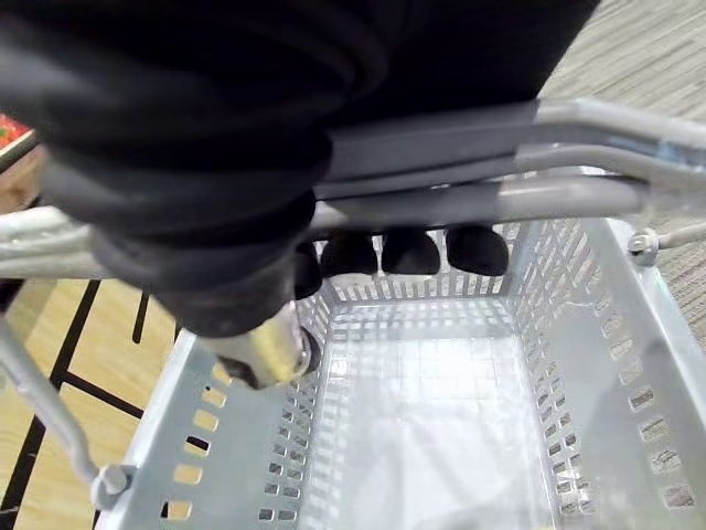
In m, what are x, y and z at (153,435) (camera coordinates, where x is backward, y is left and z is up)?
(-0.171, 0.097, -0.081)

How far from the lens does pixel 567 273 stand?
237 millimetres

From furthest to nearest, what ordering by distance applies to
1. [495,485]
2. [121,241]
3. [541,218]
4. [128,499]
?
[495,485] → [128,499] → [541,218] → [121,241]

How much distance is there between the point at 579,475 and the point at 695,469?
12.3 centimetres

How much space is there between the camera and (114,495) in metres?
0.150

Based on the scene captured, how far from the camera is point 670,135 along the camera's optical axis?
0.064 meters

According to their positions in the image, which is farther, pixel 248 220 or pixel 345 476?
pixel 345 476

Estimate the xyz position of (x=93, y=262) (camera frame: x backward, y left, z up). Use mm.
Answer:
(-82, 62, 4)

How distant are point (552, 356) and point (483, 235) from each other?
0.218 metres

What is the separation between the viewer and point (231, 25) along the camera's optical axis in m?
0.039

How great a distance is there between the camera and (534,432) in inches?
11.80

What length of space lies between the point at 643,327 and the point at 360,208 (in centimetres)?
16.5

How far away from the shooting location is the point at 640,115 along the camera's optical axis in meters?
0.064

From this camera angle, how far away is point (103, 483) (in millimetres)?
147

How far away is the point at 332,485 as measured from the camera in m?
0.313

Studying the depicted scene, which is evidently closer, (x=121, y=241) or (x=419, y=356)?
(x=121, y=241)

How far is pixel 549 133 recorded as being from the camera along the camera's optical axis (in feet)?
0.219

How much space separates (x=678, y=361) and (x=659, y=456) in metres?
0.050

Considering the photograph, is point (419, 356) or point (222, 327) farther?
point (419, 356)

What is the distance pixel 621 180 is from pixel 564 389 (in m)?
0.236

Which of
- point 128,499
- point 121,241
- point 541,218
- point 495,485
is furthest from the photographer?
point 495,485

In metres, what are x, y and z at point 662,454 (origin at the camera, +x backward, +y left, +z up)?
(-0.151, -0.147, -0.081)

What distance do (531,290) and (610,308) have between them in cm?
12.2
